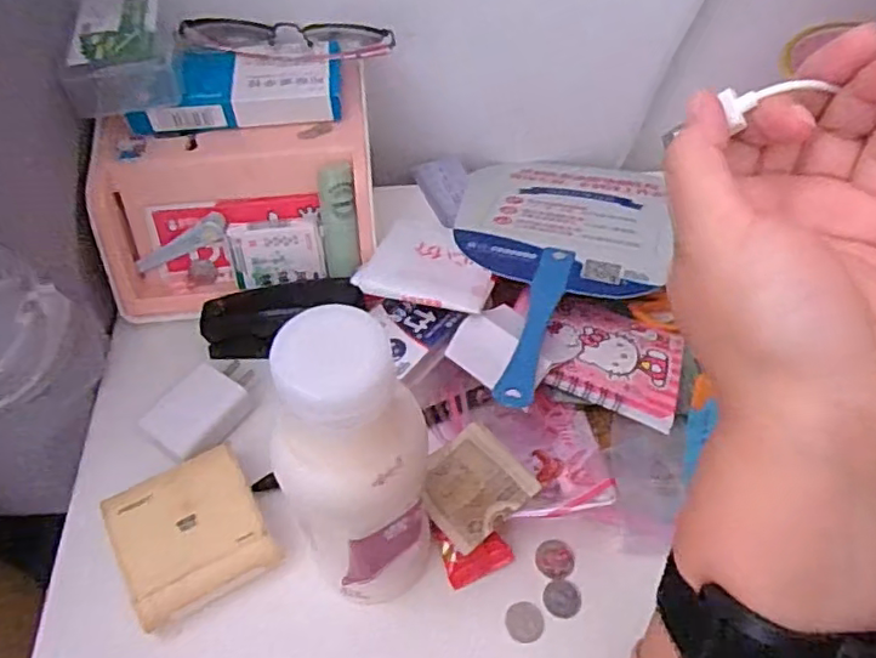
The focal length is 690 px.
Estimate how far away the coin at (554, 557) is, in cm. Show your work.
Edge pixels: (534, 559), (575, 559)
True span ~ 2.1 cm
Span in pixels = 575 - 534 = 41 px
Distance = focal length * true span / span in pixels = 690 * 2.1 / 41 = 35.3 cm
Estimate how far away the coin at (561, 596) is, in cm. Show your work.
Edge pixels: (562, 579), (562, 618)
True span ~ 2.0 cm
Span in pixels = 618 - 579 = 39 px
Distance = focal length * true span / span in pixels = 690 * 2.0 / 39 = 35.4 cm
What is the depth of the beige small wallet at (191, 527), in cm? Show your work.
Edge pixels: (118, 568), (257, 499)
True span ~ 7.8 cm
Span in pixels = sqrt((257 - 118)**2 + (568 - 499)**2) = 155 px
Distance = focal length * true span / span in pixels = 690 * 7.8 / 155 = 34.7 cm
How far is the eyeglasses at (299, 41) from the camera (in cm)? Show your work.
Edge pixels: (179, 36), (395, 46)
True span ~ 13.7 cm
Span in pixels = sqrt((395 - 179)**2 + (46 - 36)**2) = 216 px
Distance = focal length * true span / span in pixels = 690 * 13.7 / 216 = 43.8 cm
